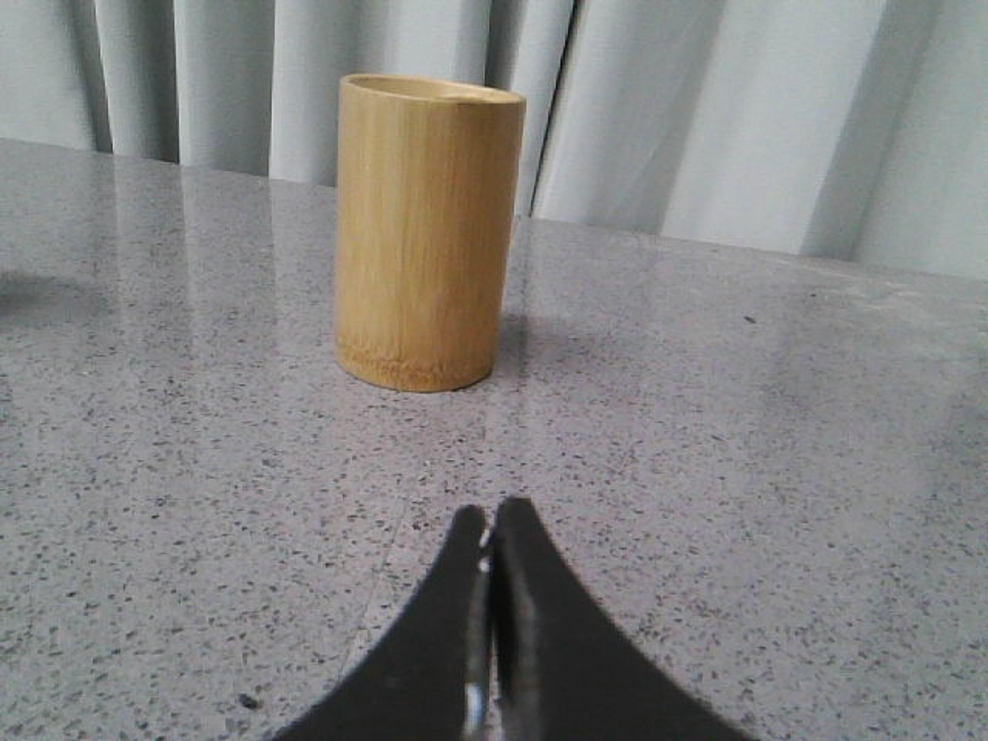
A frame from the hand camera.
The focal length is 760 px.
Q: So how long's the tan bamboo cup at column 429, row 147? Measure in m. A rough figure will do.
A: About 0.15 m
Q: how wide the tan bamboo cup at column 429, row 147 is? Measure in m. A rough figure will do.
A: About 0.08 m
Q: Need depth of the tan bamboo cup at column 429, row 147 from the camera. Measure in m. A rough figure will do.
A: About 0.30 m
